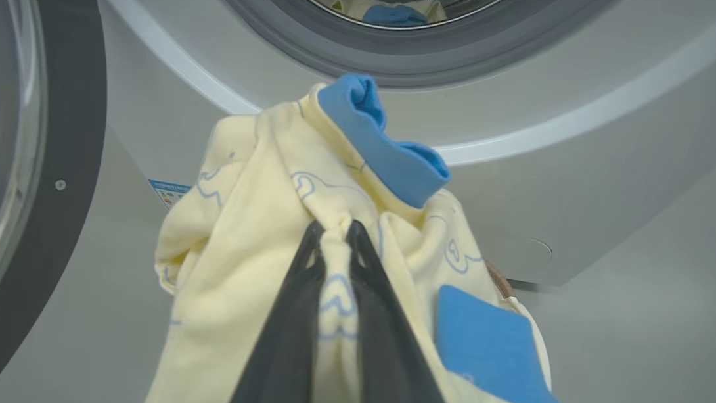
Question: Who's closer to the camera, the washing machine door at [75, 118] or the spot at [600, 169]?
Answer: the washing machine door at [75, 118]

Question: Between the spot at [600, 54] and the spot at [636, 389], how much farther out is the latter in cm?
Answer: around 20.3 cm

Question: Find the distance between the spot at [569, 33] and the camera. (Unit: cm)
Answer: around 22.4 cm

